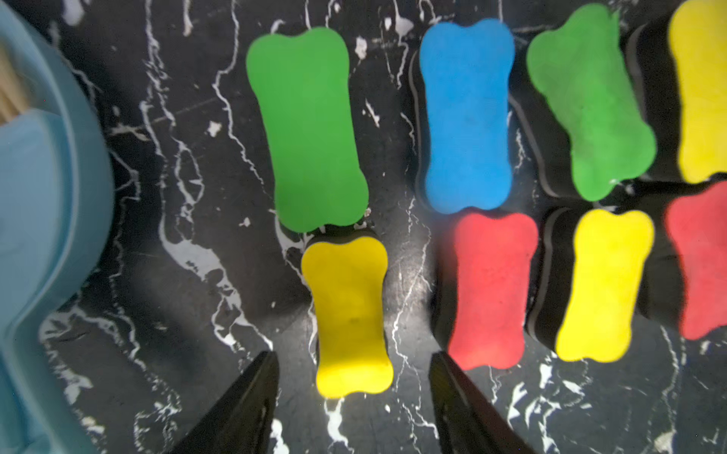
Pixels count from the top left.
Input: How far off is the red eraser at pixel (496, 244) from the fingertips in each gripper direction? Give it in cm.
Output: Right by 6.2 cm, up by 2.8 cm, forward by 3.4 cm
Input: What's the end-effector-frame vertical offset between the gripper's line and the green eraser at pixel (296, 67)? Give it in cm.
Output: Up by 9.4 cm
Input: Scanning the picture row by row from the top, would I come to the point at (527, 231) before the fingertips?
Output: Yes
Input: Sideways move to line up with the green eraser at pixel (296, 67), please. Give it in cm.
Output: Left by 2.3 cm
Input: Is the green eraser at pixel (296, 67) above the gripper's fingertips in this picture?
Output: Yes
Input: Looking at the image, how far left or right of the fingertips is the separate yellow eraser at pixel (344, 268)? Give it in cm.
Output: Left by 0.5 cm
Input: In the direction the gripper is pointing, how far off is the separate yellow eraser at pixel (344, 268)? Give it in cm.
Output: About 2.8 cm
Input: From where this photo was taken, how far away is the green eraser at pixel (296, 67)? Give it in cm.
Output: About 9.7 cm
